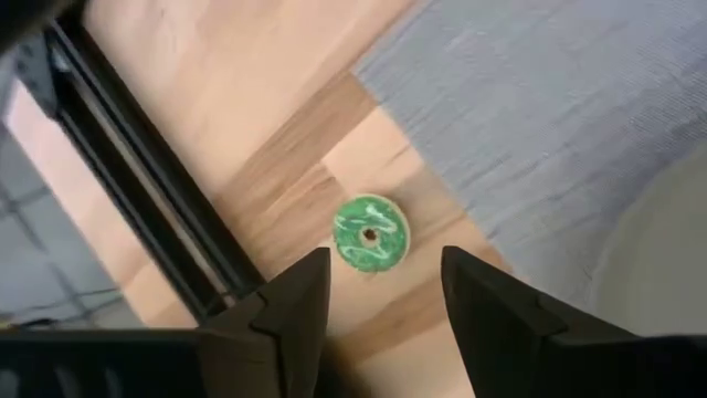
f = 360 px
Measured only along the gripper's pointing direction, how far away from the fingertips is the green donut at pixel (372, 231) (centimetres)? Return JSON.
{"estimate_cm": 11.5}
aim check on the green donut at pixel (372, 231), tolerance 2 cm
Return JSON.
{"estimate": false}
